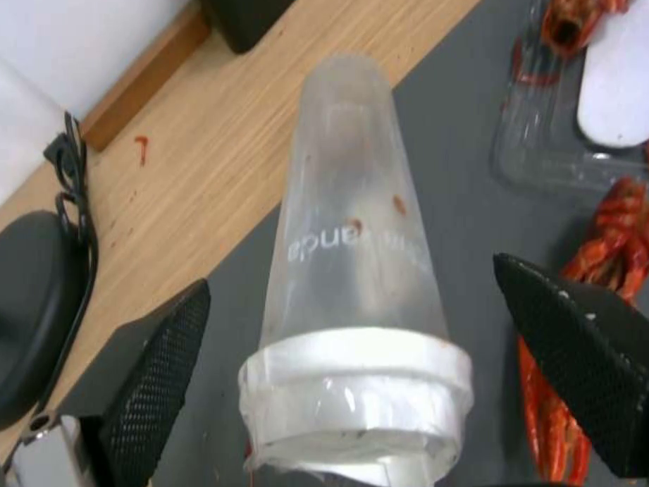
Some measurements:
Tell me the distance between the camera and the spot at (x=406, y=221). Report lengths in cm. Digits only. 13.8
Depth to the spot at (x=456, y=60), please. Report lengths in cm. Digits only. 23.0
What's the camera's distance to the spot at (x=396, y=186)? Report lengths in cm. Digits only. 14.6
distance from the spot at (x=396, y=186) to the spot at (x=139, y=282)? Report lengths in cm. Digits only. 23.2
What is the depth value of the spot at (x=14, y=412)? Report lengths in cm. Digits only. 27.0
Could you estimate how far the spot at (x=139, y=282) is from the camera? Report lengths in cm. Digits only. 28.1
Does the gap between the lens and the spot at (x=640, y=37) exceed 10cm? Yes
